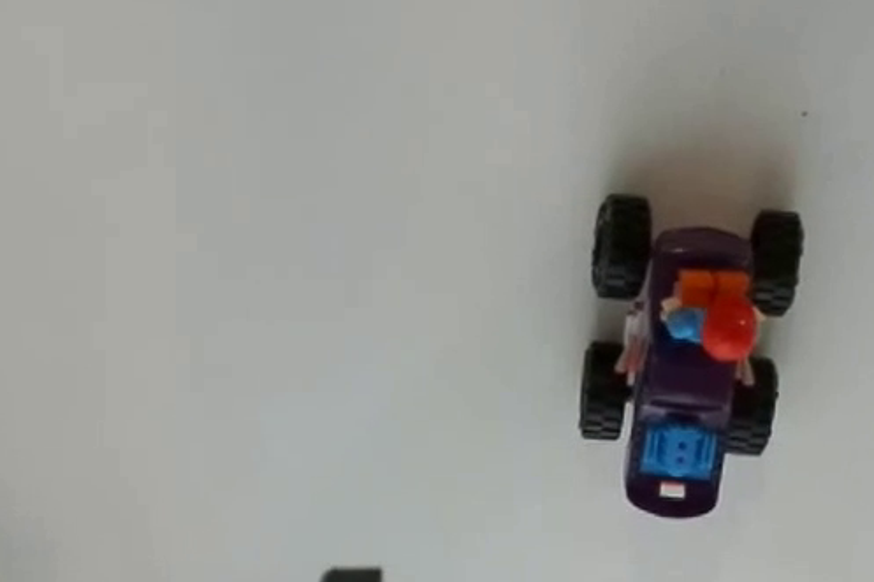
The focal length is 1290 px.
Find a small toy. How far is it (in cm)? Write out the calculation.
Position in the image: (707, 280)
Edge pixels: (670, 517), (699, 227)
Apparent span = √((699 - 670)² + (517 - 227)²) = 291 px
Physical span ≈ 7.5 cm
Distance = focal length · physical span / apparent span = 1290 · 7.5 / 291 = 33.2 cm
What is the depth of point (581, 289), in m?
0.363
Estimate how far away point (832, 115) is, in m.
0.338
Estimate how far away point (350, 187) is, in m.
0.356
